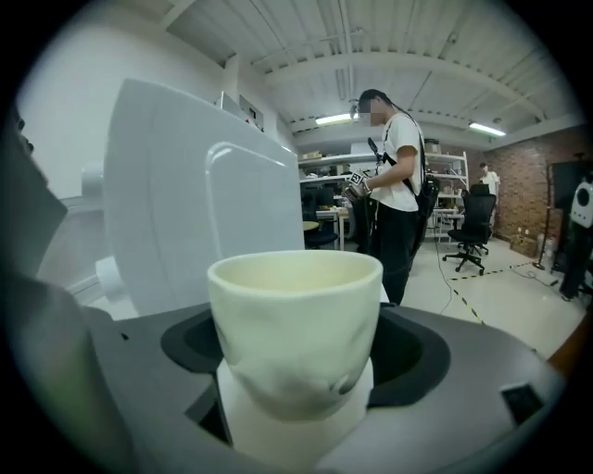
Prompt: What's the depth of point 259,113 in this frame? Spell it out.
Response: One hundred thirty-six centimetres.

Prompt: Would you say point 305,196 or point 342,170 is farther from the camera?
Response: Point 342,170.

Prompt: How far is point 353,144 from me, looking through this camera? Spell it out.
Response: Three hundred thirty-six centimetres.

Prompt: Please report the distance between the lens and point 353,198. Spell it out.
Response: Eighty-one centimetres.

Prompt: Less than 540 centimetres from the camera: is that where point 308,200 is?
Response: Yes.

